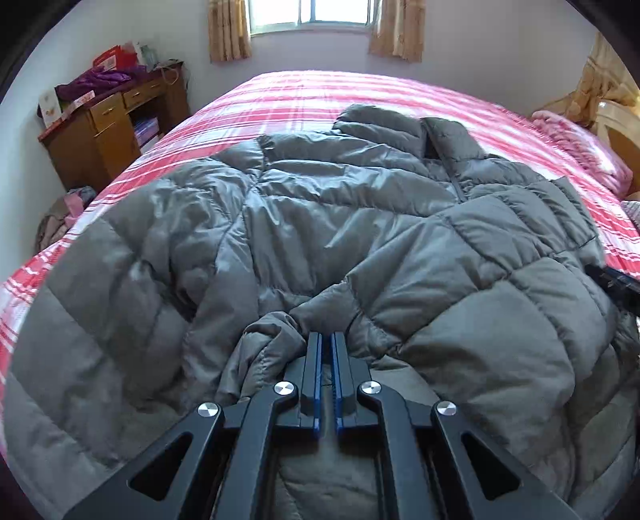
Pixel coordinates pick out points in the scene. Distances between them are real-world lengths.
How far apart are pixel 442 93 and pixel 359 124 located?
0.91m

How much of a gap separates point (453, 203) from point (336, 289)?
5.43 inches

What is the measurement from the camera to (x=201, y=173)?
16.1 cm

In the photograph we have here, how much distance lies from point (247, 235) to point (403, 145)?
20.3cm

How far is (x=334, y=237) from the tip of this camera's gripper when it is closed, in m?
0.06

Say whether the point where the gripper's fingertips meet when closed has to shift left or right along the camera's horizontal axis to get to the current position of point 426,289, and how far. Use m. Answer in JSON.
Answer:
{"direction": "right", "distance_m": 0.051}

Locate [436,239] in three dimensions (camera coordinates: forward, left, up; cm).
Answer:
(13.1, -6.6, 2.1)

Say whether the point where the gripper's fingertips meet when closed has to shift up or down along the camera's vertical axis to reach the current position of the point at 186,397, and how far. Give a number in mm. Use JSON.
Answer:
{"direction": "down", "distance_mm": 23}

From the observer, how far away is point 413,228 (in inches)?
5.43

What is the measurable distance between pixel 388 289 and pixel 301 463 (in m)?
0.09

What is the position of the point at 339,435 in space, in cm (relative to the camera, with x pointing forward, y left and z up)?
(6.5, -0.5, -4.9)

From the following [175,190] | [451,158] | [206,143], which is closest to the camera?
[175,190]

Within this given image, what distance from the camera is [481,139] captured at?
1.178 ft

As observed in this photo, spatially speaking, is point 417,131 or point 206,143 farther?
point 206,143

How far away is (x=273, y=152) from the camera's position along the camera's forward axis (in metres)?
0.20

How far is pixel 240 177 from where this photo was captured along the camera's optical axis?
16.0cm

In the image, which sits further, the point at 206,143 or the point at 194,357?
the point at 206,143

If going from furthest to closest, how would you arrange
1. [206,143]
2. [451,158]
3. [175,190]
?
[206,143] → [451,158] → [175,190]

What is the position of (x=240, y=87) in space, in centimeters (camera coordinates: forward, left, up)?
(65.5, 29.4, 67.4)

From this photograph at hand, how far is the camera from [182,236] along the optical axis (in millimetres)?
113

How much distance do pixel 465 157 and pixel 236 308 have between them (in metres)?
0.29

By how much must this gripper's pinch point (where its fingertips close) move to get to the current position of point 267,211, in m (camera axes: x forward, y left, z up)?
(0.008, 0.032, 0.072)

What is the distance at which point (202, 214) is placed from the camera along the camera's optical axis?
0.12m

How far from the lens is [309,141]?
20.6cm

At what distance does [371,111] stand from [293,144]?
0.12m

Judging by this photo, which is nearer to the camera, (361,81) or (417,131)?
(417,131)

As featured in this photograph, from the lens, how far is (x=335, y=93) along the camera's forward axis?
487mm
